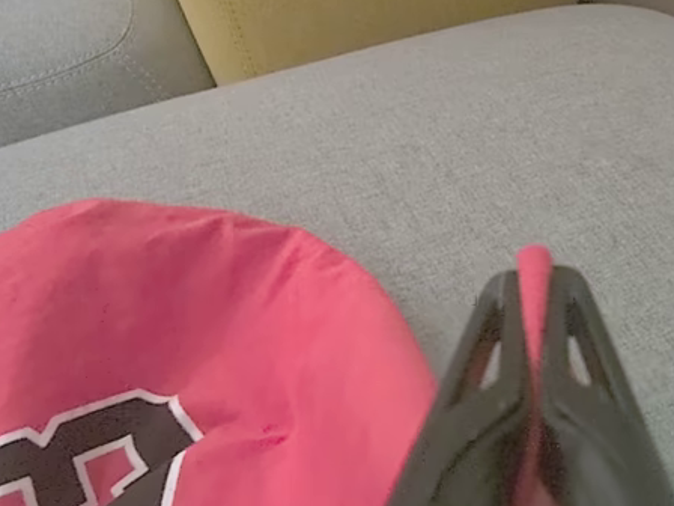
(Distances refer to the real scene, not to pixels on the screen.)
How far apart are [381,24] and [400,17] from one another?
0.053ft

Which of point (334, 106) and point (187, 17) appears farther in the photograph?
point (187, 17)

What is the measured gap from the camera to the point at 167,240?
0.858ft

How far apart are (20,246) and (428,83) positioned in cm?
21.9

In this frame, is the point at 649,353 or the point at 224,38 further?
the point at 224,38

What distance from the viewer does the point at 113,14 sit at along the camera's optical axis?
643 millimetres

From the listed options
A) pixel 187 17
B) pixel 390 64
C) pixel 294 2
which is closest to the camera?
pixel 390 64

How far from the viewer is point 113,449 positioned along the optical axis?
23.7 centimetres

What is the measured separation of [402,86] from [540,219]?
0.461ft

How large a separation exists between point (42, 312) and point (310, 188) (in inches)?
5.05

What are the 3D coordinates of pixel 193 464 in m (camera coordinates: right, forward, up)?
(-0.038, 0.221, -0.058)

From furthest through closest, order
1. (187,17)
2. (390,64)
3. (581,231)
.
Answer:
(187,17)
(390,64)
(581,231)

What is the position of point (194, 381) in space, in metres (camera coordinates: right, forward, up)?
(-0.043, 0.252, -0.040)

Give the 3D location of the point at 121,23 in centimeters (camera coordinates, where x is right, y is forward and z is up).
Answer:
(-16.5, 63.5, 18.1)

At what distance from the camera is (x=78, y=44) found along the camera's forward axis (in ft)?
2.01

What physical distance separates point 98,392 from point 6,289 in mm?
41

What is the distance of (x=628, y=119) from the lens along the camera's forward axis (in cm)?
33.7

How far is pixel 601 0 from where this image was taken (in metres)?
0.60

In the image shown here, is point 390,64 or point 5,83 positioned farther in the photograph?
point 5,83

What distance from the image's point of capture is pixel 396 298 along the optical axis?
10.88 inches

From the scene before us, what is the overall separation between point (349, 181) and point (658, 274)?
0.14m

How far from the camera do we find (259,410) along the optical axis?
0.783 ft

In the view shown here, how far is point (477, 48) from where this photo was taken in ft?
1.40
